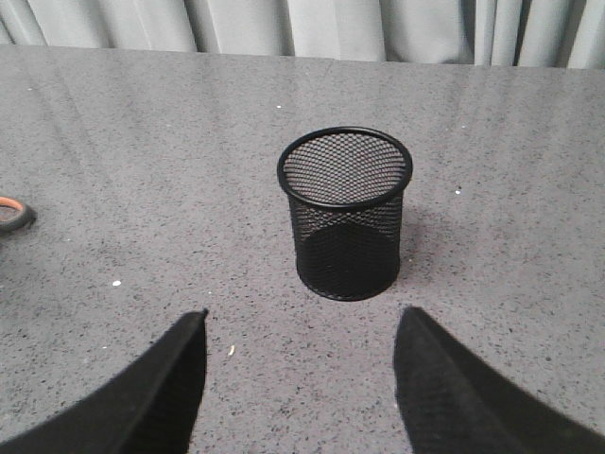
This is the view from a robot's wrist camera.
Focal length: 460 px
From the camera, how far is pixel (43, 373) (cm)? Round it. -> Looks like 32 cm.
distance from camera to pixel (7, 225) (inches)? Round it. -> 17 in.
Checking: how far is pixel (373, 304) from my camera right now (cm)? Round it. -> Around 34 cm.
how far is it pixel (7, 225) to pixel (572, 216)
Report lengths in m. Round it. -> Roughly 0.50 m.
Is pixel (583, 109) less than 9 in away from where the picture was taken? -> No
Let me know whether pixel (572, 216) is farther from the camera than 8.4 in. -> Yes
